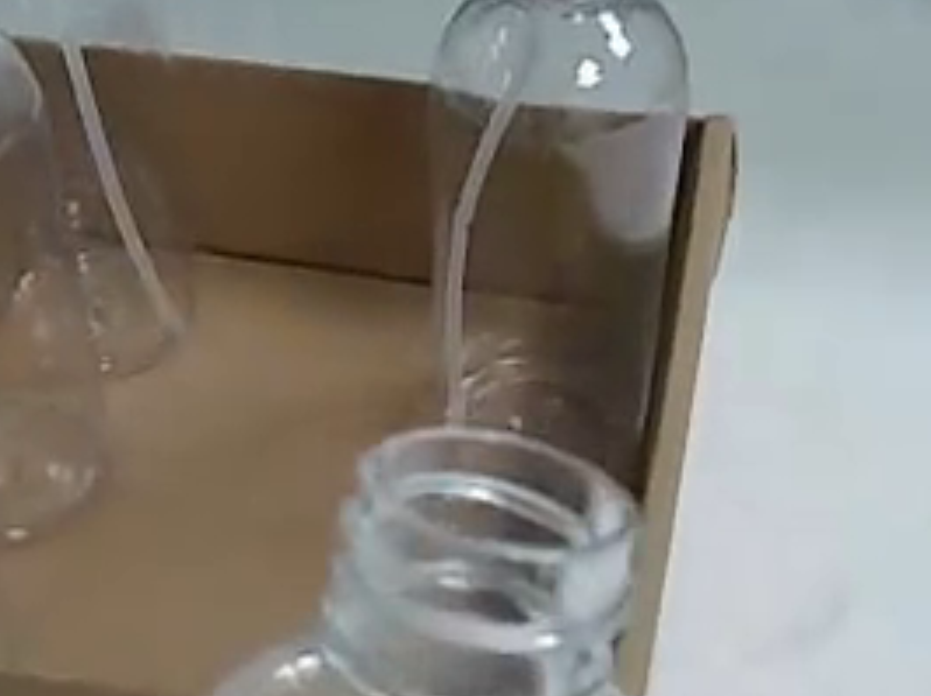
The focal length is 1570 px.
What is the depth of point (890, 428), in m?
0.317
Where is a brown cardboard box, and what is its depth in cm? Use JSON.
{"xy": [190, 564], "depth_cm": 29.3}
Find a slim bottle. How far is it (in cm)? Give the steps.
Position in the image: (558, 92)
Edges: (436, 67), (687, 86)
Apparent span = sqrt((687 - 436)^2 + (86 - 67)^2) = 252 px
Real span ≈ 4.0 cm
Distance = focal length * real span / apparent span = 1570 * 4.0 / 252 = 24.9 cm
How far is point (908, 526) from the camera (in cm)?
29.9
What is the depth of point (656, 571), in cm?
23.1
